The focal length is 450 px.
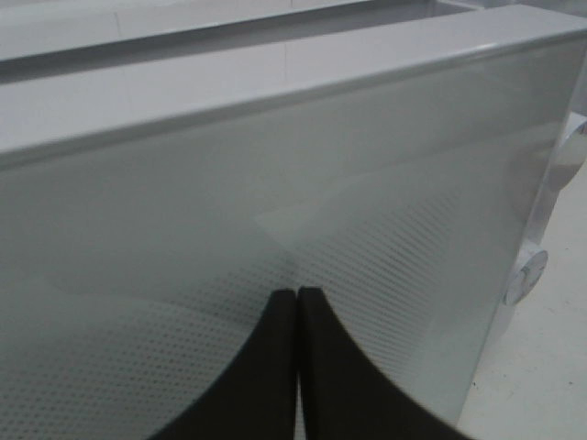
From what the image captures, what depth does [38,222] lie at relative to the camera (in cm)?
8.5

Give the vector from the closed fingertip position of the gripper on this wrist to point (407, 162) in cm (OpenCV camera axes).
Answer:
(3.3, -4.2, 0.7)

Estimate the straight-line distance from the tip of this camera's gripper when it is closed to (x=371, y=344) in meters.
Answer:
0.054

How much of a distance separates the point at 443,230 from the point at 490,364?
23.0 cm

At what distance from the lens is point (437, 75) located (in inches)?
4.62

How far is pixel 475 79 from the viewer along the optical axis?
0.409 ft

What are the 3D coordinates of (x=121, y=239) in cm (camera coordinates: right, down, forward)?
(-3.5, 0.8, 9.4)

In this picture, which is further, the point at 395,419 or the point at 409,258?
the point at 409,258

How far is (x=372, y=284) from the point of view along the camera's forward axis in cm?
14.6

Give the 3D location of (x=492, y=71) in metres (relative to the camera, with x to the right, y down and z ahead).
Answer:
(0.055, -0.036, 0.127)

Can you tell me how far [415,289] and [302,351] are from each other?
0.245 ft

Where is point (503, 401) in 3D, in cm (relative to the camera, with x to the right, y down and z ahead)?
(14.3, 13.6, 30.8)

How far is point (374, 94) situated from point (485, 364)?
291 millimetres

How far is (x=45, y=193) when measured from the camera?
84 mm

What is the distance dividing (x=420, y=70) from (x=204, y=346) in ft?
0.295

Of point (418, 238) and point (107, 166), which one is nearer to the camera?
point (107, 166)

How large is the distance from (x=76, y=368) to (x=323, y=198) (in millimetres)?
70

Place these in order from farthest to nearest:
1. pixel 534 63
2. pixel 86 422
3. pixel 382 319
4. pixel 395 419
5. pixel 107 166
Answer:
1. pixel 382 319
2. pixel 534 63
3. pixel 86 422
4. pixel 107 166
5. pixel 395 419

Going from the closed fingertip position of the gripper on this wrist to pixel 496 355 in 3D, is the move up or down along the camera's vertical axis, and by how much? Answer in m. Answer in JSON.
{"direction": "down", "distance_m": 0.083}

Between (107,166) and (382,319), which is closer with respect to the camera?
(107,166)

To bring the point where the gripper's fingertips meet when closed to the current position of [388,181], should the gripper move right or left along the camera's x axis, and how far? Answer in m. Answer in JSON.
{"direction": "right", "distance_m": 0.027}

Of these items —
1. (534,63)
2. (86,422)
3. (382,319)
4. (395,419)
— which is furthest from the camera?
(382,319)

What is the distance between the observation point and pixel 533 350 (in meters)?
0.342

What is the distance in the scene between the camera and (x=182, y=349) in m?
0.116

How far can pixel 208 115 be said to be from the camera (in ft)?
0.301

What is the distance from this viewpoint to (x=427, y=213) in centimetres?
14.4

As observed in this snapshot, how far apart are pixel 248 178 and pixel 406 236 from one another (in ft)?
0.210
